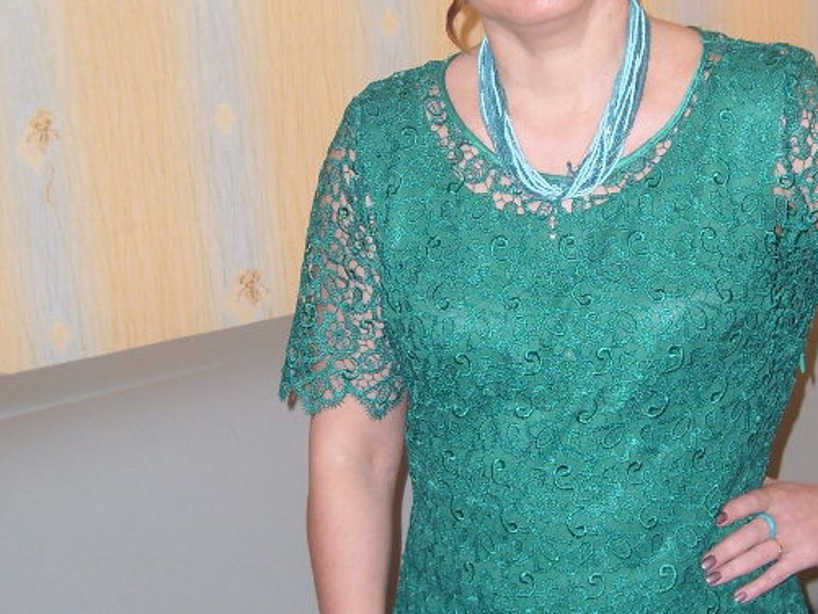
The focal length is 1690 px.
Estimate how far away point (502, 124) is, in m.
1.243
